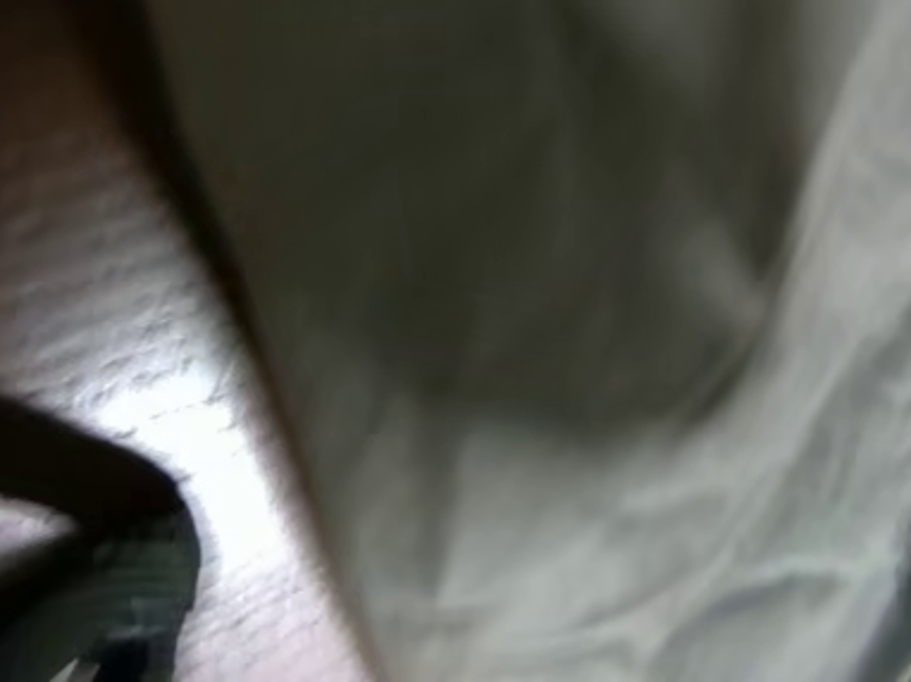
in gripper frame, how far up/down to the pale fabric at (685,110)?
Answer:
3.8 centimeters up.
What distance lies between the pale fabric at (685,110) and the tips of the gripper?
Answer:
6.8 centimeters.
